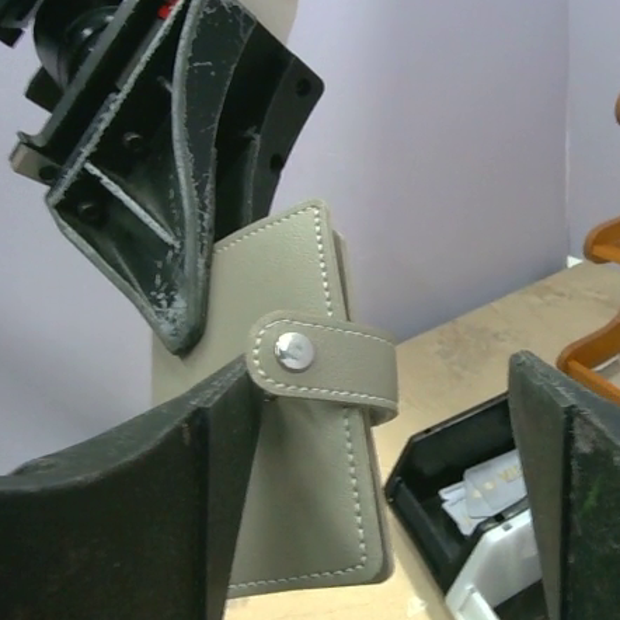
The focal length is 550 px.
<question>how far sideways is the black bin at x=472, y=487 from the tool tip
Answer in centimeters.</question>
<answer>Just about 7.6cm to the right.</answer>
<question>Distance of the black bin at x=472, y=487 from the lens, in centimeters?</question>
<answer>I'd estimate 50.8cm.</answer>
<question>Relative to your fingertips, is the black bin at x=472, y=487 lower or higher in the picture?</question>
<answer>The black bin at x=472, y=487 is lower in the picture.</answer>
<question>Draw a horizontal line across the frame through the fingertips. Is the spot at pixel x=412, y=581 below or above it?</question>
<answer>The spot at pixel x=412, y=581 appears below the fingertips in the frame.</answer>
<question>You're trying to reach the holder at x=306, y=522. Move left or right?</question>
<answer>Left, no doubt.</answer>
